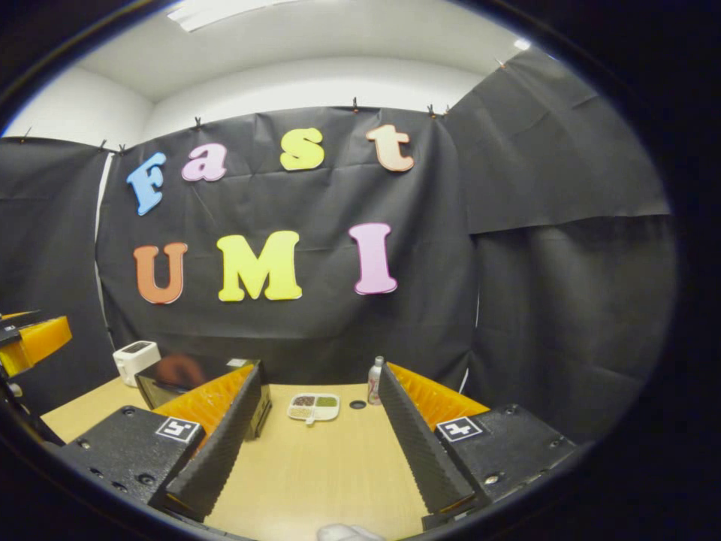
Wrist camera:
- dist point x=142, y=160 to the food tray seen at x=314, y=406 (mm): 1546
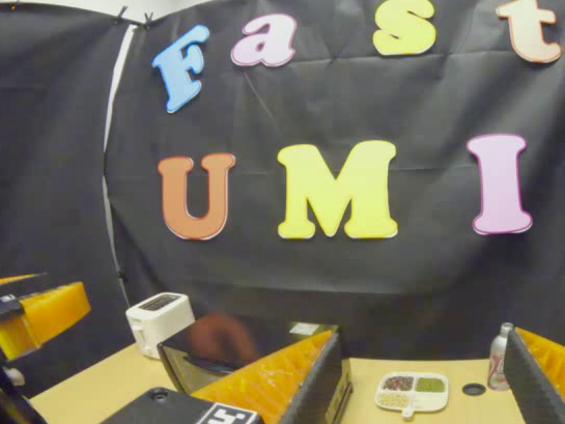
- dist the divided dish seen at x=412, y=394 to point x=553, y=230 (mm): 580
